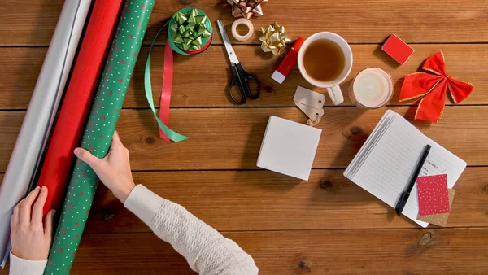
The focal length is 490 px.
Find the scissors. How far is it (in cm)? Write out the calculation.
Pixel: (238, 72)
Opposite edges: (218, 19), (248, 98)
Span in the image = √((248 - 218)² + (98 - 19)²) = 85 px
True span ≈ 15.2 cm
Depth = focal length · true span / span in the image = 490 · 15.2 / 85 = 87.6 cm
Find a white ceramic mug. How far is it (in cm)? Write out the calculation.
Pixel: (343, 75)
Opposite edges: (321, 32), (337, 104)
Span in the image = √((337 - 321)² + (104 - 32)²) = 74 px
True span ≈ 12.6 cm
Depth = focal length · true span / span in the image = 490 · 12.6 / 74 = 83.4 cm
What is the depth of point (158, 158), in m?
0.892
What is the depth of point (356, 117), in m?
0.908
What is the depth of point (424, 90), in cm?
90.2
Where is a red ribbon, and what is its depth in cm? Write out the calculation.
Pixel: (169, 85)
Opposite edges: (159, 137), (185, 51)
Span in the image = √((185 - 159)² + (137 - 51)²) = 90 px
True span ≈ 16.1 cm
Depth = focal length · true span / span in the image = 490 · 16.1 / 90 = 87.7 cm
